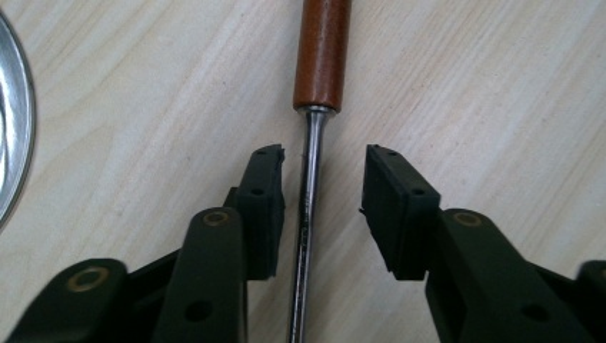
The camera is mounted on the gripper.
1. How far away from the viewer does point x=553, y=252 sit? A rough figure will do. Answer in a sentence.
The depth of point x=553, y=252 is 0.12 metres.
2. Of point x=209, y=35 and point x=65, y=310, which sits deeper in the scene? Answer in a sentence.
From the camera's viewpoint, the farther of point x=209, y=35 and point x=65, y=310 is point x=209, y=35.
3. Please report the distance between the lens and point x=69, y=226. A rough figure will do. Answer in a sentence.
The camera's distance to point x=69, y=226 comes out to 0.12 metres.
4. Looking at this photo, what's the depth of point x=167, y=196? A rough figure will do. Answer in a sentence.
The camera sees point x=167, y=196 at a depth of 0.12 metres.
